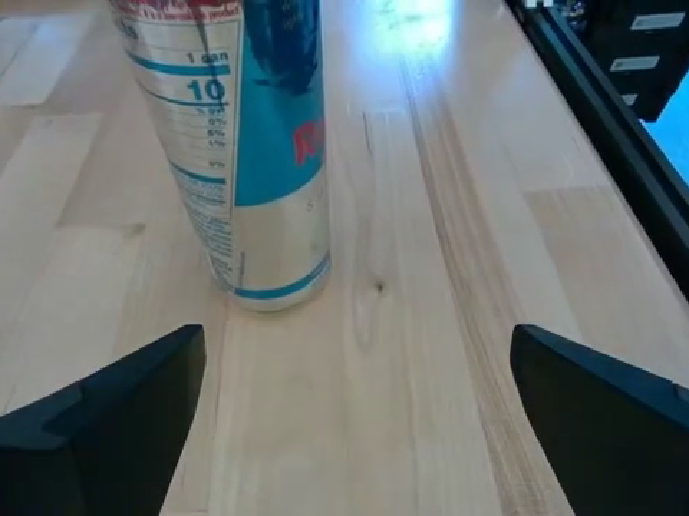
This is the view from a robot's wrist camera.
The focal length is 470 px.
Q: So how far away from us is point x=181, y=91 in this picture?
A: 11.6 centimetres from the camera.
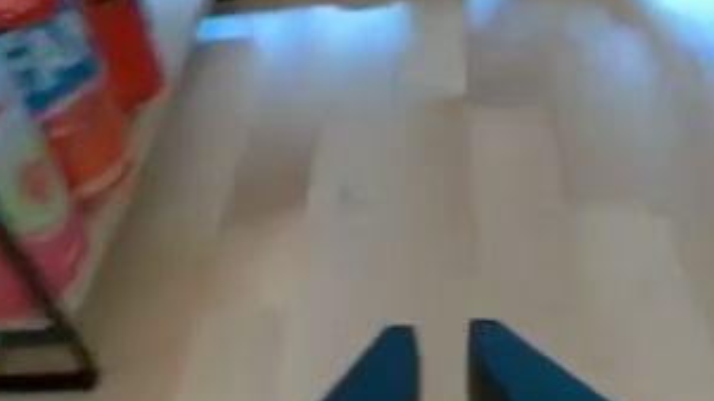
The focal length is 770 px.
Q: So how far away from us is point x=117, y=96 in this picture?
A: 41.6 centimetres from the camera.
